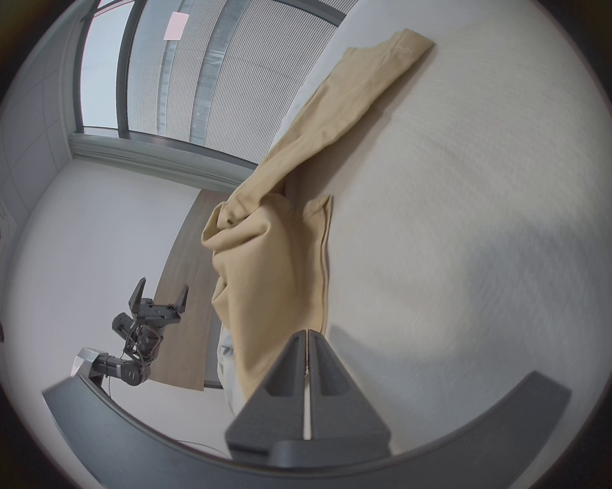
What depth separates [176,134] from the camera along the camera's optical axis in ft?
3.804

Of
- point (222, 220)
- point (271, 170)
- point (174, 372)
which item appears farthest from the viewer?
point (174, 372)

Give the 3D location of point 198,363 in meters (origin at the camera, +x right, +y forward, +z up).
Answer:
(-0.624, 0.725, -0.689)

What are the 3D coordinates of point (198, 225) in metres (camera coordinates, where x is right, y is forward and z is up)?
(-0.852, 1.167, 0.154)

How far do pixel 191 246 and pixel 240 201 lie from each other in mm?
1199

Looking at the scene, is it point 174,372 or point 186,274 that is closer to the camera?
point 174,372

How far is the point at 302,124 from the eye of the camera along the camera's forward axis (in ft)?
0.653

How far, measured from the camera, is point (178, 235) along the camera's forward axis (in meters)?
1.064

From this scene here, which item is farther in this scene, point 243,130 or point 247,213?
point 243,130

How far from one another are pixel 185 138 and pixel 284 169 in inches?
73.04

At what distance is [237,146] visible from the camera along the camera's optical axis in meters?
1.365

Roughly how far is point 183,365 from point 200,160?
153.8 centimetres

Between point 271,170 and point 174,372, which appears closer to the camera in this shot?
point 271,170

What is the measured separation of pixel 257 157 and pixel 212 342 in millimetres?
1597

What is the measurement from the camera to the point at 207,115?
1.072m

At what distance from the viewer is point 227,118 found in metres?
1.131

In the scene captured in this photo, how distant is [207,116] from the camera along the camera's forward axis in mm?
1082

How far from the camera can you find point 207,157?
1207mm

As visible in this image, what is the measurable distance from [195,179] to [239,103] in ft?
2.566

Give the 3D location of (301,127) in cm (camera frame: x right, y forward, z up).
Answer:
(-0.6, 19.8, 16.2)

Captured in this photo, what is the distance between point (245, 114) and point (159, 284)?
4.797 ft

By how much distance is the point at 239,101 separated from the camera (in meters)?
1.023

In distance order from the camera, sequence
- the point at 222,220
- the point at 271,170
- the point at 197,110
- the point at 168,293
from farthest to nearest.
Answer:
the point at 197,110 → the point at 168,293 → the point at 222,220 → the point at 271,170
